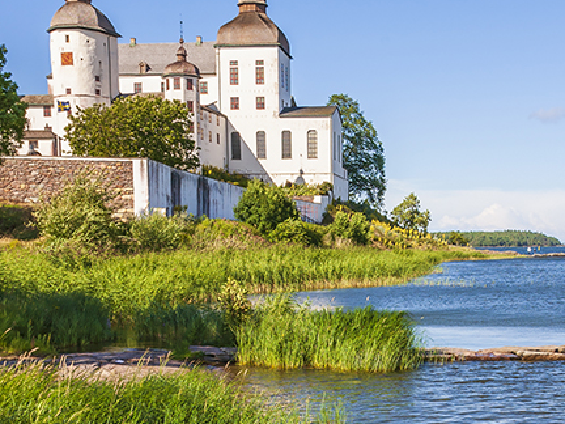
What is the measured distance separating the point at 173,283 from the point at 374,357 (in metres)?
7.92

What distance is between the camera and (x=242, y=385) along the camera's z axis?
36.9ft

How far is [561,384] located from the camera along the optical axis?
42.9ft

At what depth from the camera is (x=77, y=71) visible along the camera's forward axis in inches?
2610

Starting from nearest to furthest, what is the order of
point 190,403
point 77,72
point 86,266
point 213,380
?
point 190,403 < point 213,380 < point 86,266 < point 77,72

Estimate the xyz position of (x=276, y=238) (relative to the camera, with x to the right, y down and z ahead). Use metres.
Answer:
(-0.33, 1.47, 47.51)

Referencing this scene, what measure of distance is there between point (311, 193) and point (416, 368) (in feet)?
183

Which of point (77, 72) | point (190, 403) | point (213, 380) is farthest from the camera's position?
point (77, 72)

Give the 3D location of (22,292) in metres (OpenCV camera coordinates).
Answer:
(-4.79, 1.48, 15.76)

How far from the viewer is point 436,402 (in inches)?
448

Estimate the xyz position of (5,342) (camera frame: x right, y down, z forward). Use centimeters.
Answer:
(-385, 181, 1191)

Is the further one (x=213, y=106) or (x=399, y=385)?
(x=213, y=106)

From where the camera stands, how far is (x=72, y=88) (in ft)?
217

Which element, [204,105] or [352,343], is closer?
[352,343]

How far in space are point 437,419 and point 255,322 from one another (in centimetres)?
508

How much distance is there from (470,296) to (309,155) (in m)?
44.0

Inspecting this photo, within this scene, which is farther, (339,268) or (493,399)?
(339,268)

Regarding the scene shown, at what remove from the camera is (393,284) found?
36.9 metres

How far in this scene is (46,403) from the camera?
564cm

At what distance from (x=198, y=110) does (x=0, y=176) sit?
103 ft

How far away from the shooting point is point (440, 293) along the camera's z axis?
32.5 m

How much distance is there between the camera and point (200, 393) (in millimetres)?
7696

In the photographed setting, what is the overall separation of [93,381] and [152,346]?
24.8 feet
